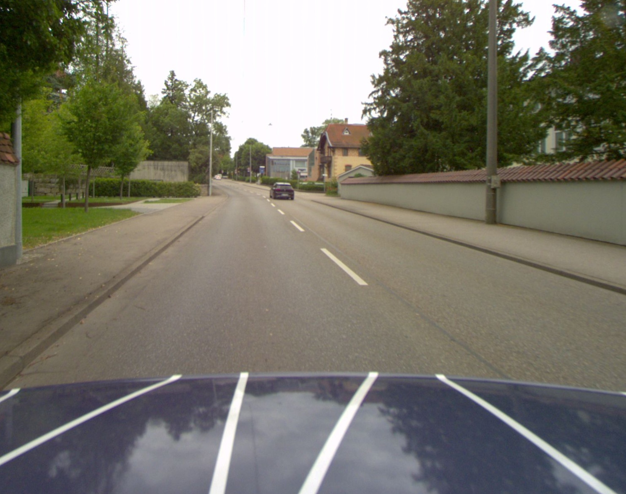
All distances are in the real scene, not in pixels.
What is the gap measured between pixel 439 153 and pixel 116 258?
16917mm

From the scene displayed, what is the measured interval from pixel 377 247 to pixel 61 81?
26.2 feet

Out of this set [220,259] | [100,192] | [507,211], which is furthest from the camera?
[100,192]

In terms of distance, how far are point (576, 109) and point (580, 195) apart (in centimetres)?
373

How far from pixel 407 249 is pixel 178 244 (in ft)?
19.1

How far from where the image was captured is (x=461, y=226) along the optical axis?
581 inches

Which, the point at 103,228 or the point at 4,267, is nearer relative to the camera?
the point at 4,267

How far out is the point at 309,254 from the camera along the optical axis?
889 cm

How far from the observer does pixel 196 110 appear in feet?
180

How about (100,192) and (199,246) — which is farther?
(100,192)

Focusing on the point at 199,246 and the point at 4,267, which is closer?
the point at 4,267

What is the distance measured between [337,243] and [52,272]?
6800 mm

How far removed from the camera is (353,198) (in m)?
31.2

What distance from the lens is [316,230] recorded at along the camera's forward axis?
13282 millimetres

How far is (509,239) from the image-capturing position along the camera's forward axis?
11.8m

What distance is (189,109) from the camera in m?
56.0

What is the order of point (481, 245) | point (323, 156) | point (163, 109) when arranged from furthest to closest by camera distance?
point (323, 156) > point (163, 109) > point (481, 245)

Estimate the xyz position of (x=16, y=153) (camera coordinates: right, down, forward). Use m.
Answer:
(-5.25, -1.59, 5.79)

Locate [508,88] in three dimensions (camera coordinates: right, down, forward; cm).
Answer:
(861, -722, 1805)

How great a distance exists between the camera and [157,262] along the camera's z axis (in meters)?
7.60

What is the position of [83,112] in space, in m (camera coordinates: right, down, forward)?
(-9.65, -5.52, 13.98)

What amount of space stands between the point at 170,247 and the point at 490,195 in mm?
10565

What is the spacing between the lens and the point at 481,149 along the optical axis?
20.8m
